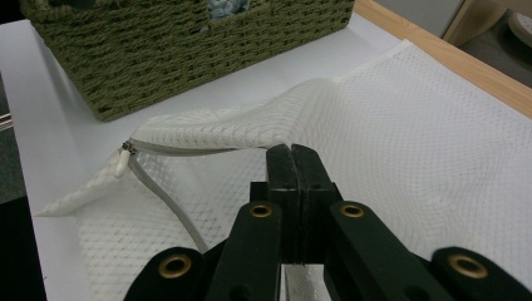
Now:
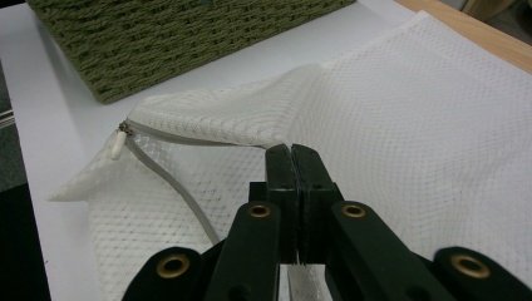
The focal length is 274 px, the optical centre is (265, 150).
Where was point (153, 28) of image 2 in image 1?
[154, 52]
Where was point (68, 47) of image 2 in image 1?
[72, 70]
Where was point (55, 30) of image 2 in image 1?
[62, 56]
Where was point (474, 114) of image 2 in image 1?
[452, 139]
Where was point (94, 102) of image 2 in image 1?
[94, 120]
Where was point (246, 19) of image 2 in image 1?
[242, 44]
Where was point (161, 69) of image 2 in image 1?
[159, 90]
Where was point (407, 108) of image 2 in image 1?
[390, 132]
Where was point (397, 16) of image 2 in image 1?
[383, 43]
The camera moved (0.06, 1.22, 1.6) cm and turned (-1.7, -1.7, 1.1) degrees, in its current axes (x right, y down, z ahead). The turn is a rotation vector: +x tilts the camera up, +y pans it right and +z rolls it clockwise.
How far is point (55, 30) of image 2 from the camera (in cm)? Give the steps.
In image 1: (62, 56)
Lens distortion: small
With the camera's turn undone = (62, 56) rotated by (1.7, 1.7, -1.1) degrees = (71, 53)
Parallax in y = 53 - 30 = 23 px
Pixels from centre = 53 - 150 = -97 px
Depth = (focal length × move down - pixels from centre × move ahead) / parallax = (274 × 1.22 - (-97) × 1.6) / 23 = (334.28 - (-155.2)) / 23 = 489.48 / 23 = 21.3 cm
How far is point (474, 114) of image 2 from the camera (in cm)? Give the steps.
In image 1: (452, 139)
Lens distortion: small
With the camera's turn undone = (452, 139) rotated by (1.7, 1.7, -1.1) degrees = (464, 127)
Parallax in y = 127 - 114 = 13 px
Pixels from centre = 127 - 150 = -23 px
Depth = (focal length × move down - pixels from centre × move ahead) / parallax = (274 × 1.22 - (-23) × 1.6) / 13 = (334.28 - (-36.8)) / 13 = 371.08 / 13 = 28.5 cm
